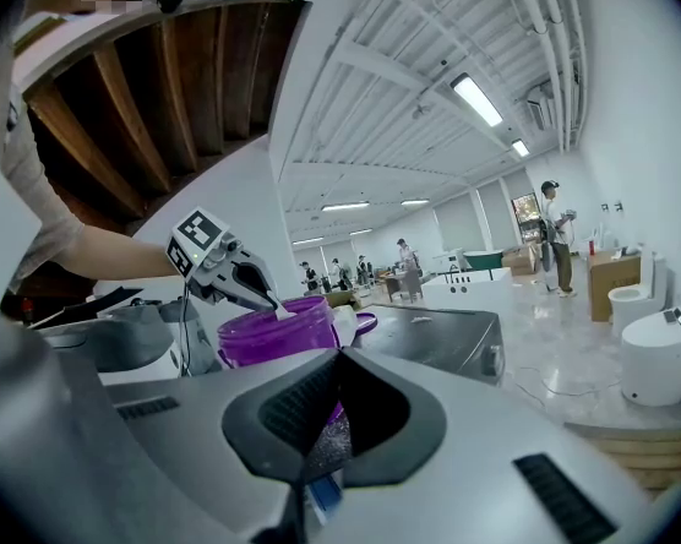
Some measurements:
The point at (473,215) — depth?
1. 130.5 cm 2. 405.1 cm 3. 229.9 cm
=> 2. 405.1 cm
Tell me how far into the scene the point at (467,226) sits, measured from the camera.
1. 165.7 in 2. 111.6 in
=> 1. 165.7 in
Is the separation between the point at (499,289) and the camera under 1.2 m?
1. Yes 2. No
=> 2. No
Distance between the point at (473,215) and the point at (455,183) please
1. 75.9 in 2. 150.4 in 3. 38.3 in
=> 3. 38.3 in
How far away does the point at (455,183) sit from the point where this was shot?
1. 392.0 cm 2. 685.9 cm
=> 1. 392.0 cm
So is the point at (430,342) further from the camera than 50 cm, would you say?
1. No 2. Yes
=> 1. No
